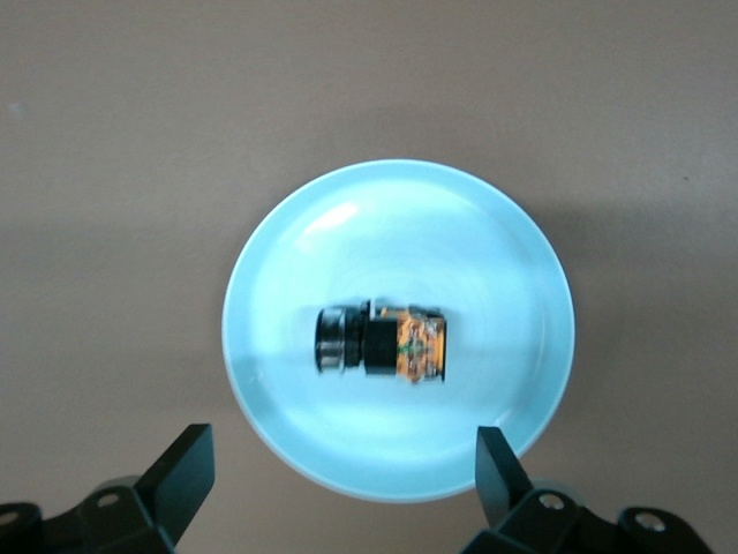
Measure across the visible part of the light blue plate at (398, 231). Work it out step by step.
Actual size ~ 18.5 cm
Edge pixels: (253, 427), (541, 232)
Apparent size = sqrt((541 - 253)**2 + (427 - 232)**2) = 348 px
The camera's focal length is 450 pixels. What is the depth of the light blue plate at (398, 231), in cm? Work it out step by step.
Distance = focal length * actual size / apparent size = 450 * 18.5 / 348 = 23.9 cm
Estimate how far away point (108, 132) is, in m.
0.25
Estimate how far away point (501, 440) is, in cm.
13.9
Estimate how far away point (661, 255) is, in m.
0.24
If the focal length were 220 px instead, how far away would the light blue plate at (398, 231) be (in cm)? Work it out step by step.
Distance = focal length * actual size / apparent size = 220 * 18.5 / 348 = 11.7 cm
